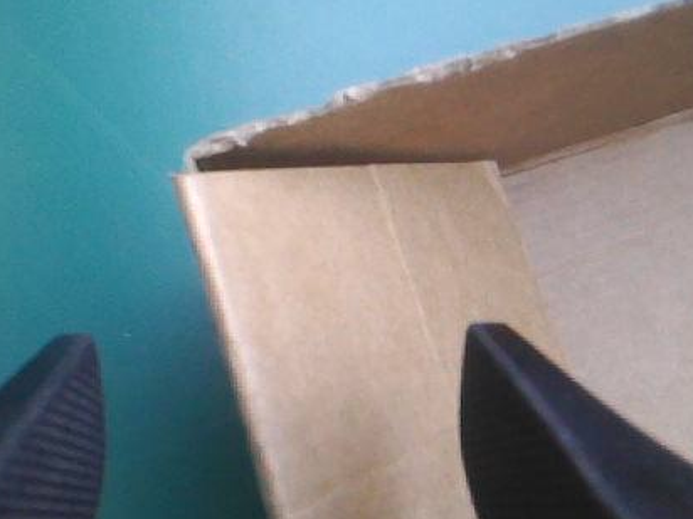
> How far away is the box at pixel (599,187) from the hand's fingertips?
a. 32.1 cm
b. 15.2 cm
b
